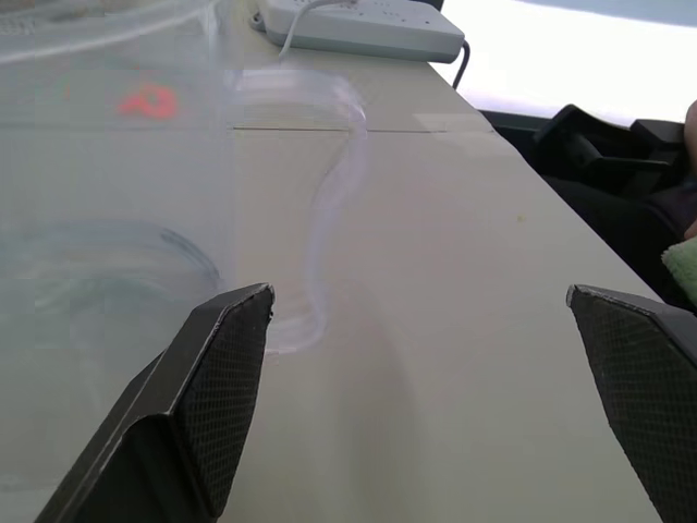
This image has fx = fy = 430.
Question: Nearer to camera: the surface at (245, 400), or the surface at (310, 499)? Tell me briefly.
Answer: Looks like the surface at (245, 400).

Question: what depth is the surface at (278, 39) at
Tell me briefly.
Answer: The depth is 0.345 m.

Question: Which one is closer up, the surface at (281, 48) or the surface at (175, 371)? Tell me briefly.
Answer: Looks like the surface at (175, 371).

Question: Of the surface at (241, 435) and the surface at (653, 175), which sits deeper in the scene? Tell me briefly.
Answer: Farther: the surface at (653, 175)

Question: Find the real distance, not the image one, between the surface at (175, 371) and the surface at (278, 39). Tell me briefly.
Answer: 0.347 m or so.

